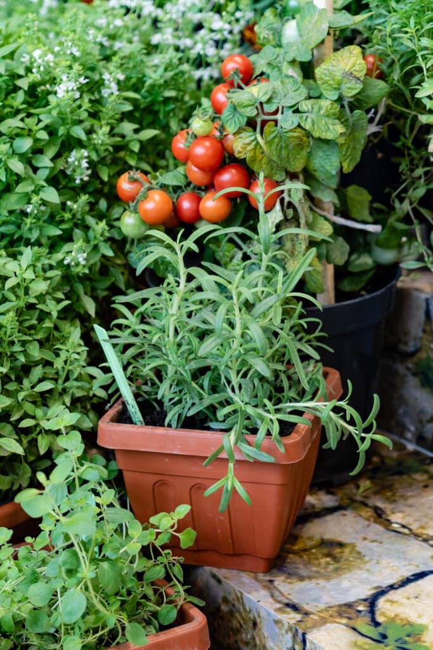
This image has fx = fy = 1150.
Q: Can you tell how far the surface at <132, 445> is from the camera?
A: 8604 millimeters B: 2003 millimeters C: 966 millimeters D: 4151 millimeters
A: C
Q: Could you estimate how far the potted herb at pixel <224, 393> is from the camera?
A: 1880 millimeters B: 941 millimeters
A: B
Q: Estimate, in the real 3D scene, the distance from the tomato cluster at pixel <198, 168> to the terracotta planter at pixel <187, 482>.
A: 1007 millimeters B: 162 millimeters C: 298 millimeters D: 548 millimeters
A: C
Q: How far is the potted herb at pixel <224, 393> to the brown plastic pot rim at pixel <206, 438>?
A: 40 millimeters B: 19 millimeters
A: A
Q: How far would I have to move to get from the black plastic pot at pixel <353, 363> to the surface at <133, 217> in a straight line?
A: 929 millimeters B: 604 millimeters C: 392 millimeters D: 255 millimeters
A: D
Q: Give the depth of the surface at <246, 508> relative to the camera.
A: 961 millimeters B: 536 millimeters
A: A
Q: How long would a straight line from the surface at <142, 336> to the surface at <132, 445> be?
A: 142 millimeters B: 93 millimeters
A: B
